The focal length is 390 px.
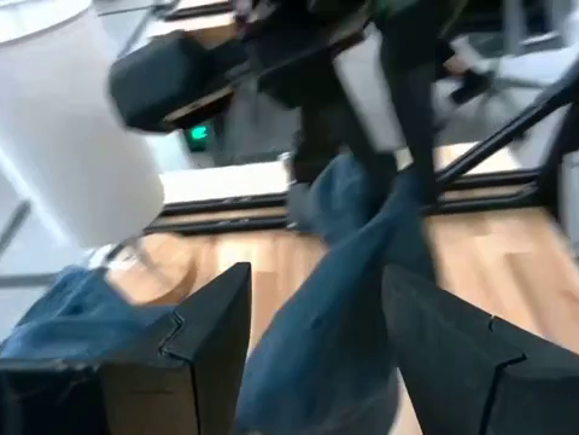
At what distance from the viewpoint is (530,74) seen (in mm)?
2503

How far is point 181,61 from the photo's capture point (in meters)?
0.144

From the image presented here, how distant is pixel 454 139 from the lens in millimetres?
2185

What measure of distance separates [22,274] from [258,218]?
1.869m

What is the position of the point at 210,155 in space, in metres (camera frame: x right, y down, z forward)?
(-0.461, -0.362, 2.274)

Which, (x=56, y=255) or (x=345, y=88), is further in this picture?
(x=56, y=255)

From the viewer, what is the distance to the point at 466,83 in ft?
7.470

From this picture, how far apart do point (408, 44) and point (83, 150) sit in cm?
37.1

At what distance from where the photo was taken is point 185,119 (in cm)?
16.8

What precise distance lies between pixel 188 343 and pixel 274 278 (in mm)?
578

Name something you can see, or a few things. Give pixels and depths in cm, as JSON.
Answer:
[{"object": "hat", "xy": [348, 266], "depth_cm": 14.0}]

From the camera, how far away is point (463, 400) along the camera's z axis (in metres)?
0.068

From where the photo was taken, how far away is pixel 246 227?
2.350 ft

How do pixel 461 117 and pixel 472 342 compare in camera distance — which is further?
pixel 461 117

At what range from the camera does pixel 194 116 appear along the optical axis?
0.174m

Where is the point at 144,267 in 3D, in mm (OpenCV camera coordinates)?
(-235, 81, 625)

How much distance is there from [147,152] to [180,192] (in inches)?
12.87

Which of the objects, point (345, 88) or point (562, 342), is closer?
point (345, 88)
